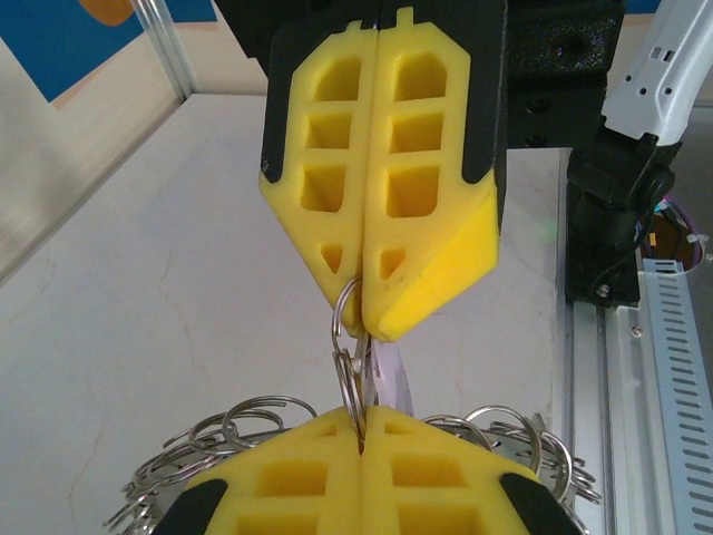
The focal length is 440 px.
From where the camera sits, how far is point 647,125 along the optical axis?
37.3cm

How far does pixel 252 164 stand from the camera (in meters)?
0.705

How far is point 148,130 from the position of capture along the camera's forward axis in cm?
85.0

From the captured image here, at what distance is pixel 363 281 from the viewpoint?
0.088m

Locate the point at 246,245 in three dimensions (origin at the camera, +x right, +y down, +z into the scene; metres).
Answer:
(-0.147, -0.028, 0.585)

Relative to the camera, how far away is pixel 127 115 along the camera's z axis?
0.802 metres

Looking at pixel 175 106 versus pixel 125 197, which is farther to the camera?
pixel 175 106

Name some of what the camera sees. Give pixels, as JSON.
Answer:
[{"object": "keyring", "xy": [340, 328]}]

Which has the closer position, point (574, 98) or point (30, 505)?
point (574, 98)

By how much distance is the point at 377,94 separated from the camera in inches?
3.64

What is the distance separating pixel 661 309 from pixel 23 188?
84.6cm

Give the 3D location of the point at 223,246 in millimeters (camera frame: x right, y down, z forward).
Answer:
(-180, -27, 590)

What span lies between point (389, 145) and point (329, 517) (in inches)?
2.65

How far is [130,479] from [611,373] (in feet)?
1.504

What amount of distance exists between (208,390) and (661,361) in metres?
0.443

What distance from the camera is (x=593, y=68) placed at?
11.6 centimetres

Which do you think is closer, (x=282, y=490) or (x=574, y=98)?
(x=282, y=490)

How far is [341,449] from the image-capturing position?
72mm
